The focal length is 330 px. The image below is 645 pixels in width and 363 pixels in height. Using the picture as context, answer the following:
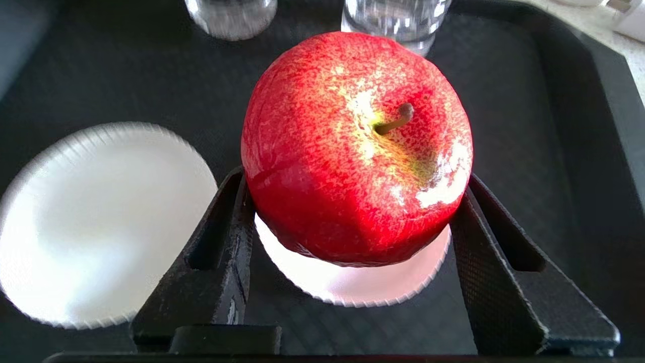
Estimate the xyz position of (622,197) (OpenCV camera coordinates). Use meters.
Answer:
(0.169, 0.008, 0.181)

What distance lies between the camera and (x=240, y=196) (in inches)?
3.85

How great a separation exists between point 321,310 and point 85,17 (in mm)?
268

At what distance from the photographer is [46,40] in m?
0.228

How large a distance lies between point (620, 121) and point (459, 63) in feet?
0.345

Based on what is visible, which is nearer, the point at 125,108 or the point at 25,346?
the point at 25,346

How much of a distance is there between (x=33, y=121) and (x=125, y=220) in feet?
0.323

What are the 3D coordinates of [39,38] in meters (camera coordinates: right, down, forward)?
(-0.203, -0.103, 0.229)

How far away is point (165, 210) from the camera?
0.590 feet

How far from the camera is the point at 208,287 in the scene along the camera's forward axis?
71 millimetres

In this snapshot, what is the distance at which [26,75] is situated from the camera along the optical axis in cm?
21.5

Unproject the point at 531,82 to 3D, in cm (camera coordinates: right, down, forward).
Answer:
(15.6, -7.6, 24.0)

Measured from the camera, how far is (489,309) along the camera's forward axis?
8.2 centimetres

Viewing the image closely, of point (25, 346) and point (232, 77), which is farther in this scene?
point (232, 77)

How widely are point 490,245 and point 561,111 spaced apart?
7.86 inches

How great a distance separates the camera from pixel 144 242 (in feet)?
0.567

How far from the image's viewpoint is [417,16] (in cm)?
18.6

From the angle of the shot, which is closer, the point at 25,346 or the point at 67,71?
the point at 25,346

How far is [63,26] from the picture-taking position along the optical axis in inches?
9.21

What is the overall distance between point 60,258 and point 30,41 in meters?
0.169

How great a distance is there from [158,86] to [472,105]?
8.55 inches
